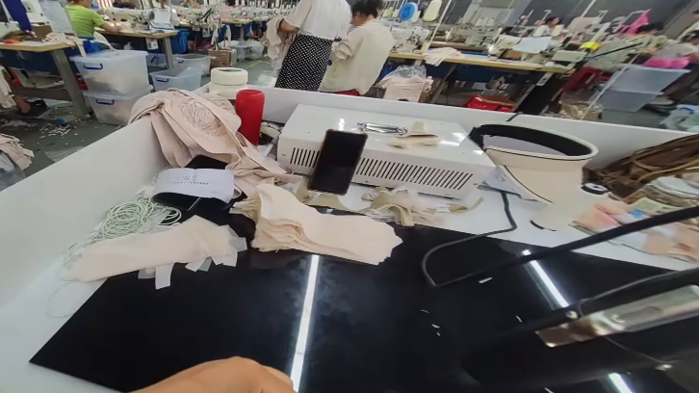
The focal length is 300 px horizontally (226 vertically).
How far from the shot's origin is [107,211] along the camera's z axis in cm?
38.5

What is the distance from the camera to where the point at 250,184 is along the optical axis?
520mm

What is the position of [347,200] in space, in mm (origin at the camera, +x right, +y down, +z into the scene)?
(-7, 11, 607)

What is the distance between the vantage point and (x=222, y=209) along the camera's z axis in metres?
0.47

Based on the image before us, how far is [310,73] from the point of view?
7.518 ft

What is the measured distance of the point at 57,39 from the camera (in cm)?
150.3

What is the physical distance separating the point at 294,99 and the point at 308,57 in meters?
1.70

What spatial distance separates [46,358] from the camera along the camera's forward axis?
20.7cm

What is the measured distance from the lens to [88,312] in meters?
0.26

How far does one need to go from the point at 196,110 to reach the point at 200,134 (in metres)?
0.06

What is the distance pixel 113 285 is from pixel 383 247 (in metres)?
0.39

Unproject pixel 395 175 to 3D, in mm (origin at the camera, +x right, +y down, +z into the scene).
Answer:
(80, -54, 654)

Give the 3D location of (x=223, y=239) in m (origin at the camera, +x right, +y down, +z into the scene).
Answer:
(-0.174, 0.082, 0.395)

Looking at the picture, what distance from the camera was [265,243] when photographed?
16.01 inches

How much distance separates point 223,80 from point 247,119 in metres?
0.15

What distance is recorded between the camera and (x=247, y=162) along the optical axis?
54.9 cm

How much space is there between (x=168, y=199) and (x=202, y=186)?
0.07 m

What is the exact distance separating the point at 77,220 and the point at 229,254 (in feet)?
0.79
